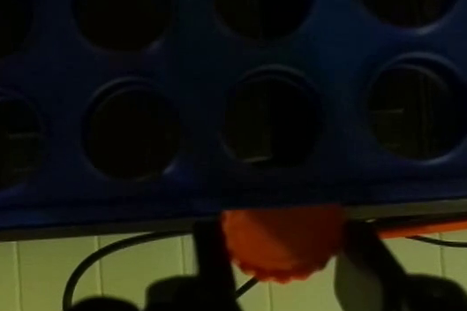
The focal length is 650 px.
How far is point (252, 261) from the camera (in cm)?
15.6
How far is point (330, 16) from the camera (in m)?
0.154
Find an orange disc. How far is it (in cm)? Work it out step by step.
Position in the image: (284, 239)
Edge pixels: (282, 208), (285, 282)
Apparent span = √((285 − 282)² + (282 − 208)²) = 74 px
Physical span ≈ 1.8 cm
Depth = focal length × physical span / apparent span = 650 × 1.8 / 74 = 15.8 cm
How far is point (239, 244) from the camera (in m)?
0.157
